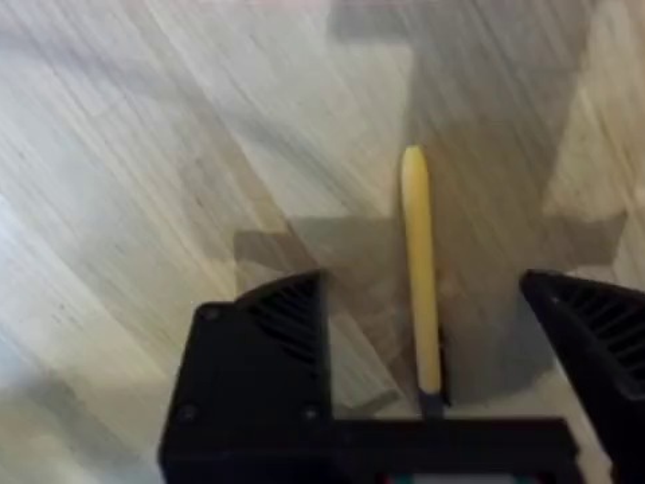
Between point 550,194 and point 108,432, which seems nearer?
point 550,194

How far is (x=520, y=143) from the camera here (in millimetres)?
184

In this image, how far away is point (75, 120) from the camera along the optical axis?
18.0 centimetres

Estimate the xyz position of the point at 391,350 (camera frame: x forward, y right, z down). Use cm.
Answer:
(22.3, 3.2, 4.9)

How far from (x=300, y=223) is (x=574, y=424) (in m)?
0.170

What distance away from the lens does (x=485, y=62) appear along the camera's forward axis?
17.3 cm

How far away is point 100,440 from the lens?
0.808ft

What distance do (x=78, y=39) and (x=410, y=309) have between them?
164 mm

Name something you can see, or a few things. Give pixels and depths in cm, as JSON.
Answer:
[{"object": "yellowish pen", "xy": [419, 274], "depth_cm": 19.9}]

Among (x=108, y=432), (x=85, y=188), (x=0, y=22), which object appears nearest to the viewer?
(x=0, y=22)

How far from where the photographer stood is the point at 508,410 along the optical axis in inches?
9.40

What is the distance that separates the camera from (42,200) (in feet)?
0.632

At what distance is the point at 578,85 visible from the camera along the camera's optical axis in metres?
0.176

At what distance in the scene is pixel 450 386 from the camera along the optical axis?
0.232 metres

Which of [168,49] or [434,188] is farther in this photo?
[434,188]

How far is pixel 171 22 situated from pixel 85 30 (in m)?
0.030

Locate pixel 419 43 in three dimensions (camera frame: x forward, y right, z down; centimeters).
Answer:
(17.0, 3.4, -6.8)

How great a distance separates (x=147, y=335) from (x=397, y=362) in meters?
0.115
